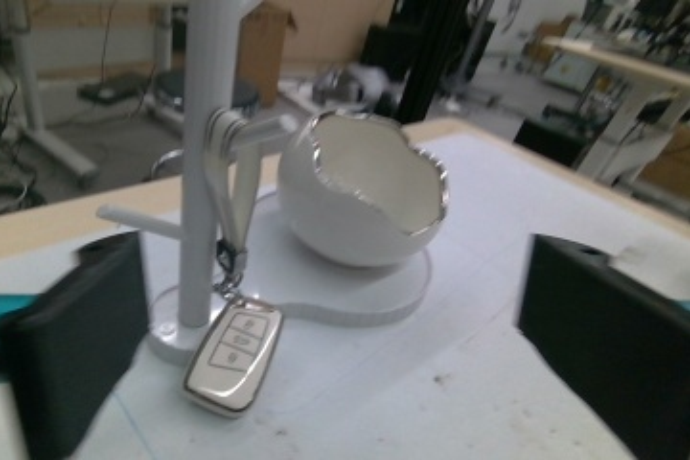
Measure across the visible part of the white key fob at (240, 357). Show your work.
Actual span ~ 4.0 cm
Endpoints: (204, 339), (266, 370)
Span in pixels = sqrt((266 - 204)**2 + (370 - 339)**2) = 69 px
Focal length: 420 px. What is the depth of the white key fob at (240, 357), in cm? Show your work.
Distance from the camera = focal length * actual span / span in pixels = 420 * 4.0 / 69 = 24.3 cm
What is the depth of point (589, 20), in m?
4.28
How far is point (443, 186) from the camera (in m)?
0.33
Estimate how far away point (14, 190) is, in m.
1.38
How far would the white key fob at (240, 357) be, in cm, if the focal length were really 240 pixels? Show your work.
Distance from the camera = focal length * actual span / span in pixels = 240 * 4.0 / 69 = 13.9 cm
